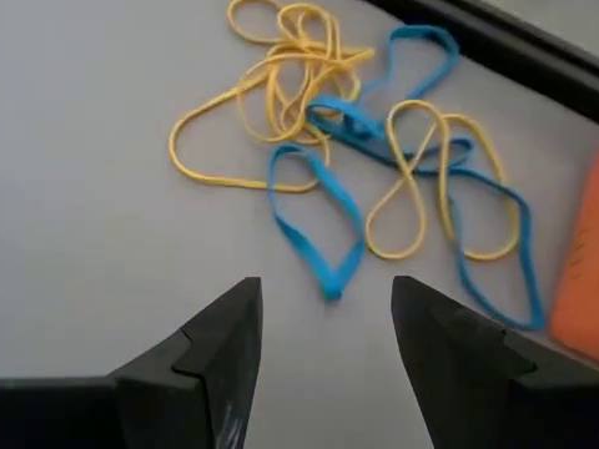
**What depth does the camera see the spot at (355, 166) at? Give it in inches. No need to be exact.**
About 7 in.

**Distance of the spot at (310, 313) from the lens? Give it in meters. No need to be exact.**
About 0.16 m.

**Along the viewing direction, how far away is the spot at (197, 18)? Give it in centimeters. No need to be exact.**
About 21 cm.

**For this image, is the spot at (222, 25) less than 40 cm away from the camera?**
Yep.

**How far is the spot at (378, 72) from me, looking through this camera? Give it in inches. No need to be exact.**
About 8 in.

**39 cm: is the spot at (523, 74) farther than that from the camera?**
Nope.

